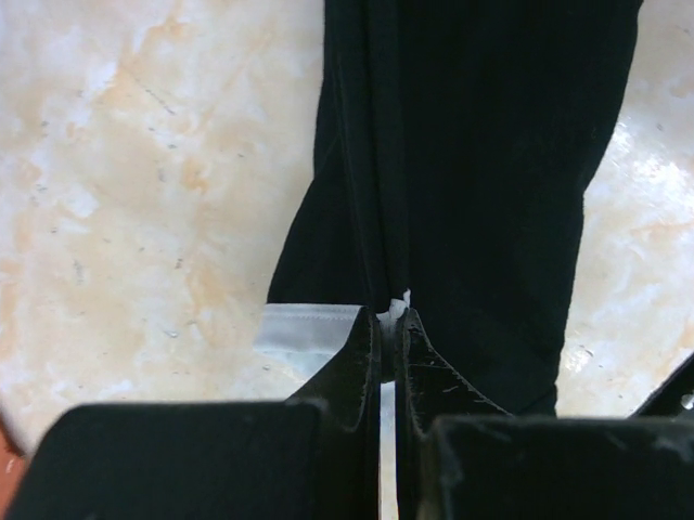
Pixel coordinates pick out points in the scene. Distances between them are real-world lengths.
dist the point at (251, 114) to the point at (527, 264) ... 127 mm
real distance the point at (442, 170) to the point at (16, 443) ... 249 mm
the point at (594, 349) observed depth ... 183 mm
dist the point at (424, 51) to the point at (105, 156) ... 145 mm
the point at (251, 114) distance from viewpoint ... 198 mm
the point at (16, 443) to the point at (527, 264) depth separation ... 73 mm
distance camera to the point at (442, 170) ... 168 mm
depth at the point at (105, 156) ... 214 mm
